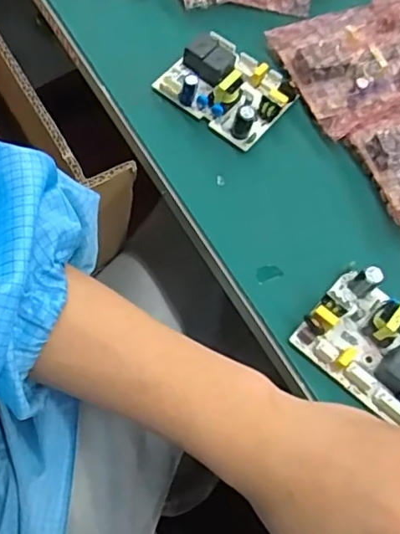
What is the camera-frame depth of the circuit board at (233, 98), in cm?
38.5
